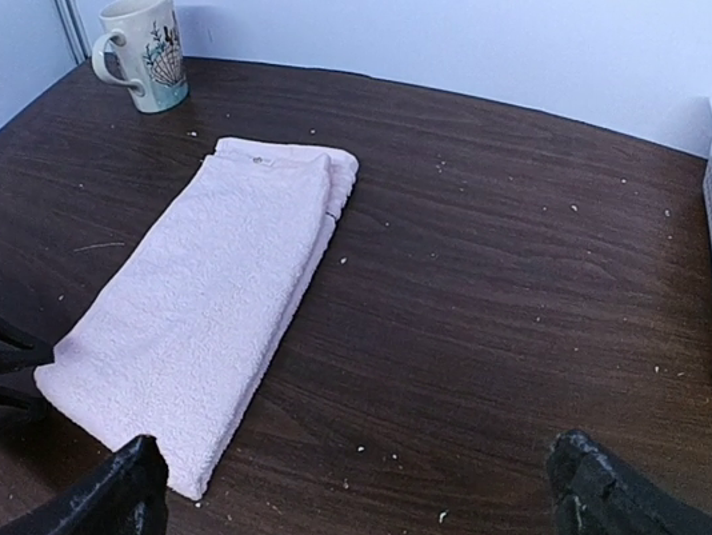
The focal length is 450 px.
State the lateral offset of the towel at pixel (166, 359) with respect to the gripper tips.
A. 13 cm to the right
B. 13 cm to the left
Answer: B
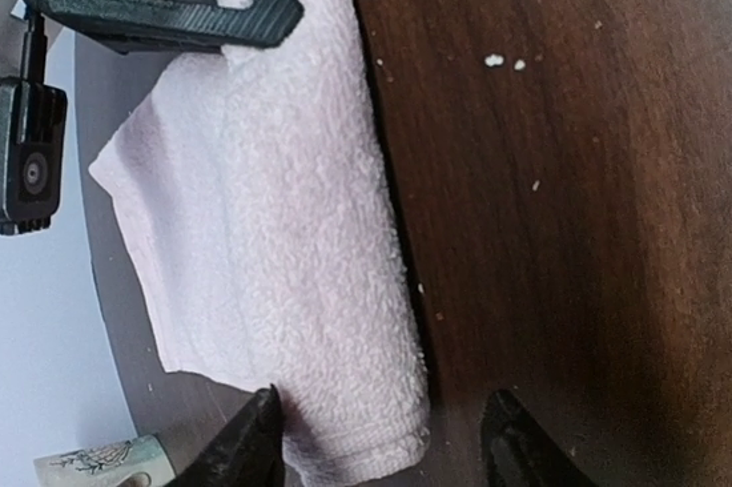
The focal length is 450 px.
State the lateral offset of the towel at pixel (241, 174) with respect to the gripper tips.
A. 4 cm to the left
B. 4 cm to the right
Answer: A
